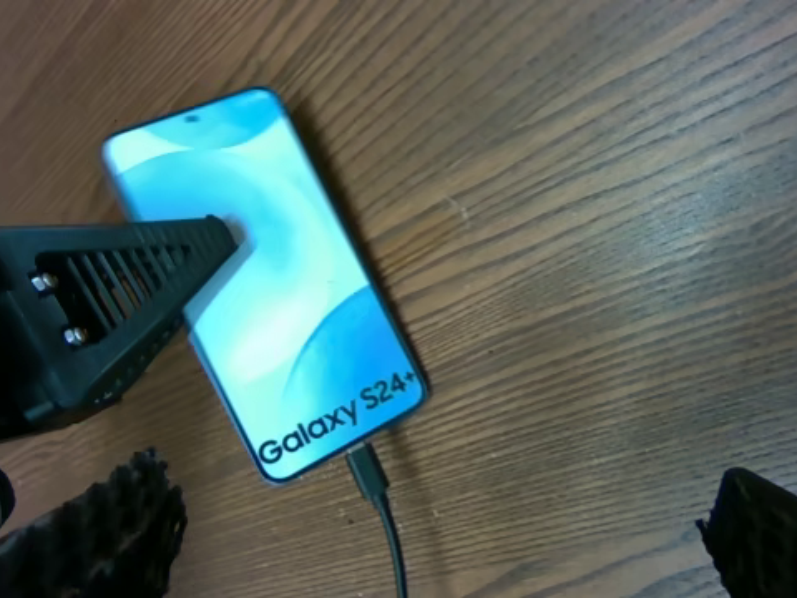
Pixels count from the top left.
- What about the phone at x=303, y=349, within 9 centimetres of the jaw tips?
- No.
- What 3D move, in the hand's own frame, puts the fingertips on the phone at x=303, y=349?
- Left 6.5 centimetres, then down 4.3 centimetres, then forward 12.5 centimetres.
